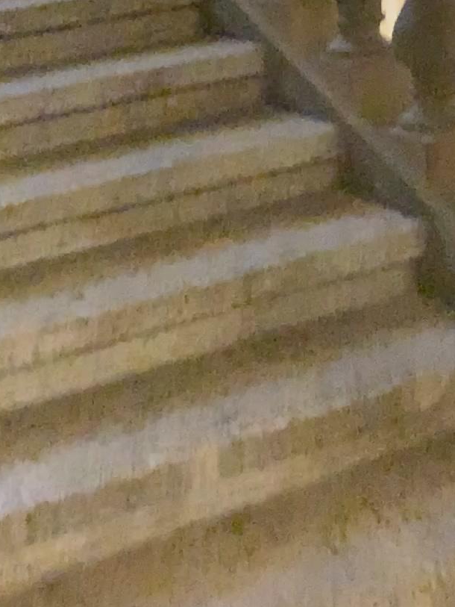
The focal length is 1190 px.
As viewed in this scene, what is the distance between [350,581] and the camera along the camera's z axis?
195 centimetres

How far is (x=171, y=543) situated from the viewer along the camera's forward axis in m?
2.08

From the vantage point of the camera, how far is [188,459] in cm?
207

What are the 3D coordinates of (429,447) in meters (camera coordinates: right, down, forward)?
(0.39, 0.28, 2.32)

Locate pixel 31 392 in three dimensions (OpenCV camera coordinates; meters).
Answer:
(-0.37, 0.17, 2.22)

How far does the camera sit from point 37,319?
2.26 meters

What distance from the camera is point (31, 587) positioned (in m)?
1.98

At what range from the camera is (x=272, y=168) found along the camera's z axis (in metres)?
2.74

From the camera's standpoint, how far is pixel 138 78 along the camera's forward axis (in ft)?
9.84

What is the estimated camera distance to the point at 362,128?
108 inches

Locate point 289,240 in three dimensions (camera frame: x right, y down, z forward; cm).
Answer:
(13, -13, 256)

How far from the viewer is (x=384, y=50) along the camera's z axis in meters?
2.70
